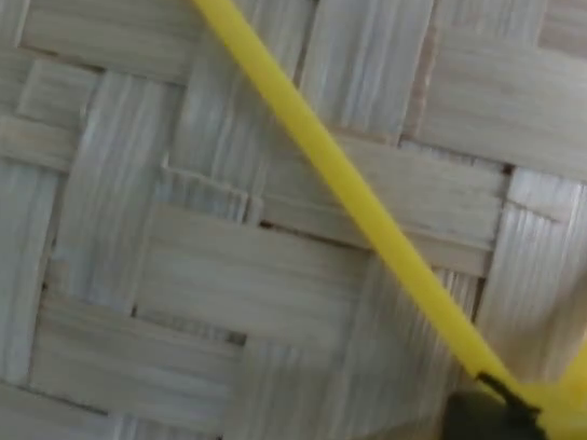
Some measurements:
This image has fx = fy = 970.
Question: So how far away from us is pixel (472, 157) in this picture, in millimeters? Format: JSON
Answer: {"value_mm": 142}

Question: what's the real distance pixel (147, 42) to pixel (33, 140)
(Unit: millimeters) Format: JSON
Answer: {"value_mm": 22}

Question: Quick one: depth of pixel (21, 207), in millimeters? Format: JSON
Answer: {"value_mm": 137}

Question: Report the depth value at pixel (147, 42). (Unit: millimeters) Format: JSON
Answer: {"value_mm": 138}

Question: Calculate the distance from pixel (472, 157) to pixel (582, 157). (Unit: millimeters) Format: JSON
Answer: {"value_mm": 15}

